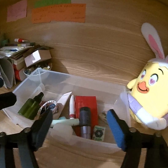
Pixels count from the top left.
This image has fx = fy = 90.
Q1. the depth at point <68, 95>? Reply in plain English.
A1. The depth is 26.1 centimetres.

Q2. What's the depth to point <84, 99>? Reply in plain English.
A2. That's 24.8 centimetres.

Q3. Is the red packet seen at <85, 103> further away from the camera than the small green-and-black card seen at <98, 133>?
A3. yes

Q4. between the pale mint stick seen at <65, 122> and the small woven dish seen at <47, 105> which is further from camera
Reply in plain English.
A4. My answer is the small woven dish.

